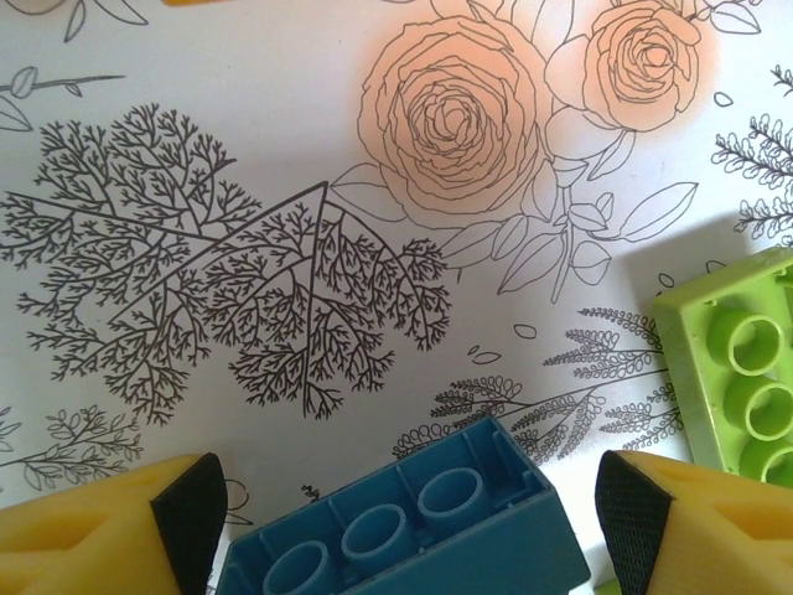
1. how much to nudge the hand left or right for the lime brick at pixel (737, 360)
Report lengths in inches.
I'd say 2.8 inches right.
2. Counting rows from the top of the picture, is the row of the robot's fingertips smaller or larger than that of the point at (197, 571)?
The row number is smaller for the robot's fingertips.
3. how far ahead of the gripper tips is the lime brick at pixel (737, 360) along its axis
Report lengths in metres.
Close to 0.018 metres.
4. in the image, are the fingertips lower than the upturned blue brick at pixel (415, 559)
No.
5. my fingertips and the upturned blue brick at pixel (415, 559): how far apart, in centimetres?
Roughly 2.0 centimetres.
